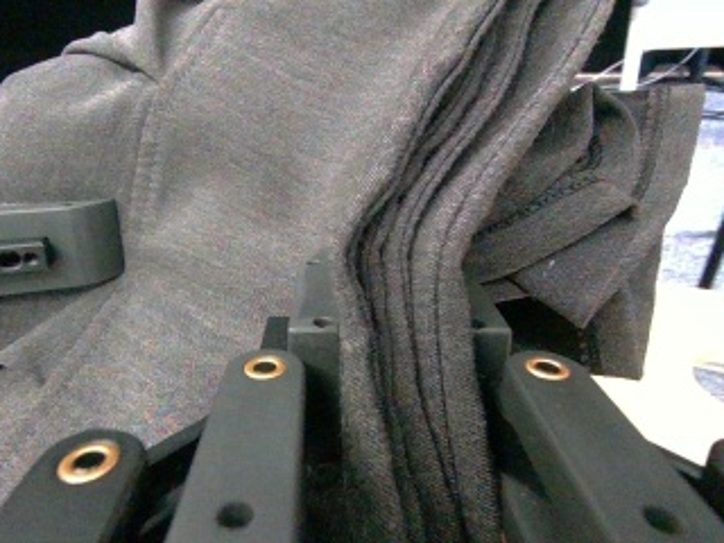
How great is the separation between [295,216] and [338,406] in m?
0.055

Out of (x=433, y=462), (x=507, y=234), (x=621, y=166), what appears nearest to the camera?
(x=433, y=462)

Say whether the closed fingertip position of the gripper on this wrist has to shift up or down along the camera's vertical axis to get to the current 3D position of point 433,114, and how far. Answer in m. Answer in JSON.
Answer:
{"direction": "up", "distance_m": 0.037}

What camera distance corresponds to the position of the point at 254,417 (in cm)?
6.3

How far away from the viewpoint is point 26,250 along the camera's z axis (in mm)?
109

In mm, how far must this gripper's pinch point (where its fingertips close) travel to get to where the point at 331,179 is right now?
31

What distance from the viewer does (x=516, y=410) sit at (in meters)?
0.072

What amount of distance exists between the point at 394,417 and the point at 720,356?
1.318 ft

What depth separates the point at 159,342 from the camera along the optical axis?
11.1 cm

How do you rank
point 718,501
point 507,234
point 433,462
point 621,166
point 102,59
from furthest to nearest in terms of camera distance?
point 102,59 > point 621,166 > point 507,234 > point 433,462 > point 718,501

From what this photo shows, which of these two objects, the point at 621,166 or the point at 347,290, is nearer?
the point at 347,290

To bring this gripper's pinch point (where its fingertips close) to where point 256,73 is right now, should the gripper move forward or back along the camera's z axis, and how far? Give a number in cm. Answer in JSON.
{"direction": "forward", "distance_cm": 3.2}

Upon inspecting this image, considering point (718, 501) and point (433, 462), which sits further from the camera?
point (433, 462)

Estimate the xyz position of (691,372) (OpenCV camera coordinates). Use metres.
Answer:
(0.243, 0.075, 0.379)

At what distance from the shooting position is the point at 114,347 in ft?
0.367

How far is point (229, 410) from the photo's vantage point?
0.064 m

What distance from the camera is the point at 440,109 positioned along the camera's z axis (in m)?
0.097

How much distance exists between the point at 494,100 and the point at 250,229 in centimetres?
6.7

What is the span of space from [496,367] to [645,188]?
76 mm

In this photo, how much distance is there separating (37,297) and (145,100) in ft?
0.226

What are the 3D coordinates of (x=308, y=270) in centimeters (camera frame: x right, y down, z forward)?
(-1.1, 0.0, 10.3)

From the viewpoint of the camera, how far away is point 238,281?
4.70 inches

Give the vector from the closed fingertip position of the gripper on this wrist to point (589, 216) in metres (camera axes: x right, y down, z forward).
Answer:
(0.049, -0.019, 0.001)

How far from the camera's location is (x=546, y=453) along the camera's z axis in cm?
6.2

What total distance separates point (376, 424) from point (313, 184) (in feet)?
0.218

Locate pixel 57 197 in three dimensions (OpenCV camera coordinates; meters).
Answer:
(-0.081, -0.020, 0.126)

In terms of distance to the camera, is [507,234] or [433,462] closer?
[433,462]
